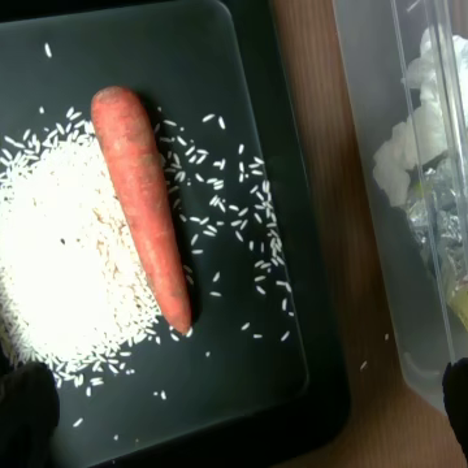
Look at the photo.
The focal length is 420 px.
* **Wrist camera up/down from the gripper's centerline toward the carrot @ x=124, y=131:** up
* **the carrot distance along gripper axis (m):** 0.146
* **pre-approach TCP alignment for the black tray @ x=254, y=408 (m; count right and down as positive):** (0.005, 0.144)
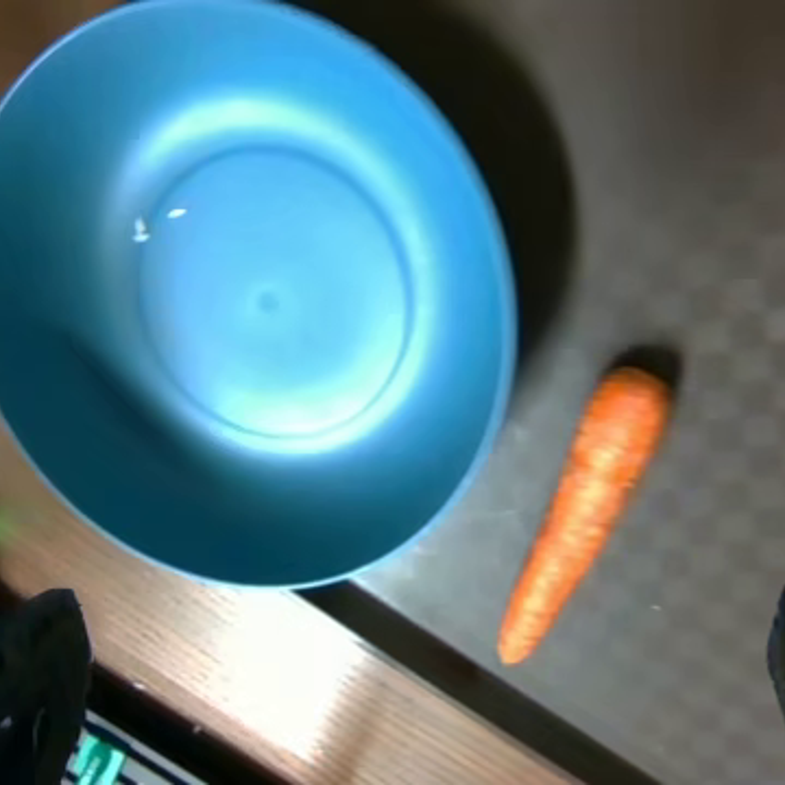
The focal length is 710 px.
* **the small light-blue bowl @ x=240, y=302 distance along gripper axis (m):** 0.200
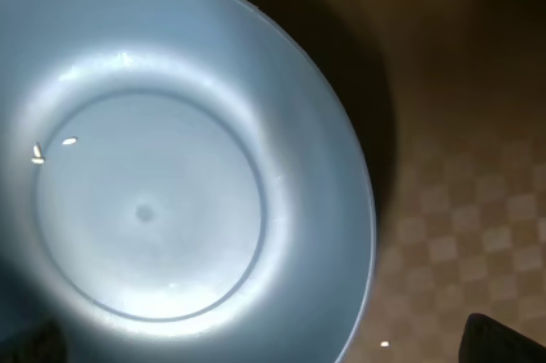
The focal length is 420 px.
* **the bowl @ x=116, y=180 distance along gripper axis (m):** 0.115
